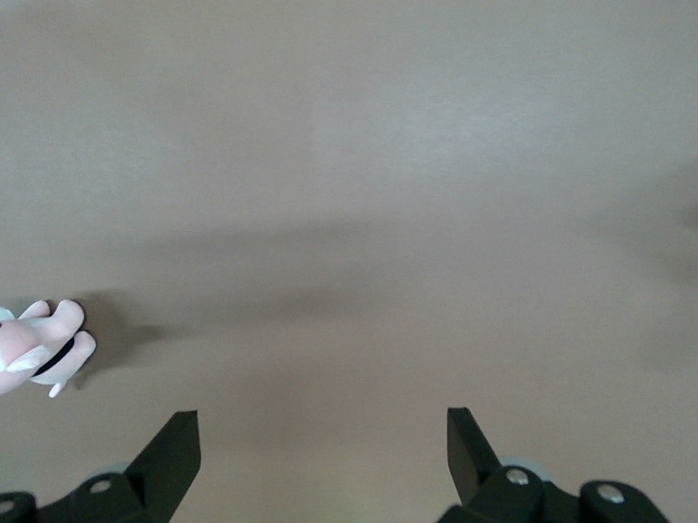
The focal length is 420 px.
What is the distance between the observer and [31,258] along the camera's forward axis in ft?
2.031

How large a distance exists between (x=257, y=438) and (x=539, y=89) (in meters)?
0.632

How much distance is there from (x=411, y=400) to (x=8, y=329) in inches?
20.97

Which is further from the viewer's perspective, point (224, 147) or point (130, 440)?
point (130, 440)

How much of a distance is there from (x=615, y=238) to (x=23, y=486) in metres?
1.002

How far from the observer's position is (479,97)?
0.526 m

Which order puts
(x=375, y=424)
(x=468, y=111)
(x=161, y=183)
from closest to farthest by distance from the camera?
1. (x=468, y=111)
2. (x=161, y=183)
3. (x=375, y=424)

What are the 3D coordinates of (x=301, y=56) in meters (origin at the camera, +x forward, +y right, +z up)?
(0.532, -0.064, 0.263)

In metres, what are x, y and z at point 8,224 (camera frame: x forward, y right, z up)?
(0.610, -0.502, 0.056)

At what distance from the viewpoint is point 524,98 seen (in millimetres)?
521

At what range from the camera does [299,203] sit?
1.875 feet

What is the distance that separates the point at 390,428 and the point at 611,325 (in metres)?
0.344

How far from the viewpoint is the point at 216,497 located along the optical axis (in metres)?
0.683

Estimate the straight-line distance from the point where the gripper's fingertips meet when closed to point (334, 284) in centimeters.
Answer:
42.9

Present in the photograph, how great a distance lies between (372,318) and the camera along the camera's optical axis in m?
0.598

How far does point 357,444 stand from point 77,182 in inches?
21.93

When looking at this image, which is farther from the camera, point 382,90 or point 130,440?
point 130,440

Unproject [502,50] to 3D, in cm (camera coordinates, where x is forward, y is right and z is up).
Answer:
(51.2, 18.4, 26.0)

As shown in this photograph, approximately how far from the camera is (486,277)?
22.55 inches

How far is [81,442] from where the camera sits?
26.81 inches

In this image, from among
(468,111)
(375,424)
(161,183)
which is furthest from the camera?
(375,424)

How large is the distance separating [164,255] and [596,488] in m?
0.603

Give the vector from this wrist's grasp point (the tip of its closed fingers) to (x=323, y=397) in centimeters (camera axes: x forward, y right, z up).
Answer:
(46.6, -3.2, -14.0)

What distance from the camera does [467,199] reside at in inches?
21.78

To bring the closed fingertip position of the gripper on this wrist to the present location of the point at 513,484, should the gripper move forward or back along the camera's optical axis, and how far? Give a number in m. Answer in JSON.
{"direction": "back", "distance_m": 0.062}

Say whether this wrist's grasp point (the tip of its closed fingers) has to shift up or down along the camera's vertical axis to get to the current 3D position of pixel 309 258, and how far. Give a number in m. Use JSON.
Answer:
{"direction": "up", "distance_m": 0.066}

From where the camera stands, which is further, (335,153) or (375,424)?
(375,424)
